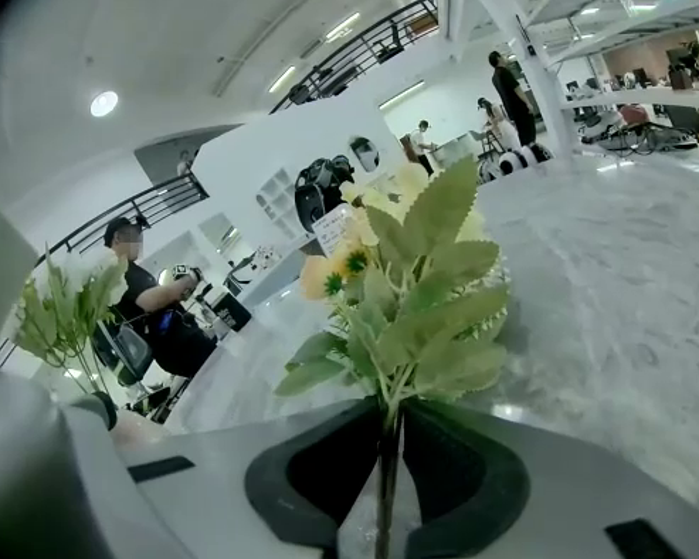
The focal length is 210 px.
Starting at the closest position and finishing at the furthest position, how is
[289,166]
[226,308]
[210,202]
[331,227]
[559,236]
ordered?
[559,236] < [331,227] < [226,308] < [289,166] < [210,202]

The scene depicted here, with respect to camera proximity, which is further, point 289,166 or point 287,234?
point 287,234

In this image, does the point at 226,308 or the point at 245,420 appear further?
the point at 226,308

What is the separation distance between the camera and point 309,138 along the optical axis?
10.410 ft

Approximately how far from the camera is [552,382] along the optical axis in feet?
0.238

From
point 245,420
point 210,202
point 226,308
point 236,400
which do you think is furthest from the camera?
point 210,202

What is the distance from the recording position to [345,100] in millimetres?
2862

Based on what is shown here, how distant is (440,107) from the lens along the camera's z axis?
136.89 inches

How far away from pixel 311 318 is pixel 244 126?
174.35 inches

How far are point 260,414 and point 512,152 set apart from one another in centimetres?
300.4

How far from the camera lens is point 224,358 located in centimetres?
54.5

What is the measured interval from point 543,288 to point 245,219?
456.4 cm

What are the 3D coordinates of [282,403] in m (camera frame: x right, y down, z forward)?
(-0.077, 0.133, 0.213)

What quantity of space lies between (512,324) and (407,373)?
0.088m

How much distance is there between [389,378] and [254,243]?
4516 millimetres

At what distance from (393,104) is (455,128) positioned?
1364 millimetres

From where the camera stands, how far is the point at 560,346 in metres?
0.082

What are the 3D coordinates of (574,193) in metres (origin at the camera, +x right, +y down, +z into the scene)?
(0.274, -0.117, 0.170)

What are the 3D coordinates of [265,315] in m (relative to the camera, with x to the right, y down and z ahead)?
(-0.239, 0.099, 0.599)

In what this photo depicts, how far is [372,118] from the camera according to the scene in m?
2.867

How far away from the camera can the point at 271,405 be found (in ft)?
0.739

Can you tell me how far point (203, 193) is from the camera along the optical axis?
153.64 inches

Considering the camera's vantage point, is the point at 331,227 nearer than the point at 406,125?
Yes
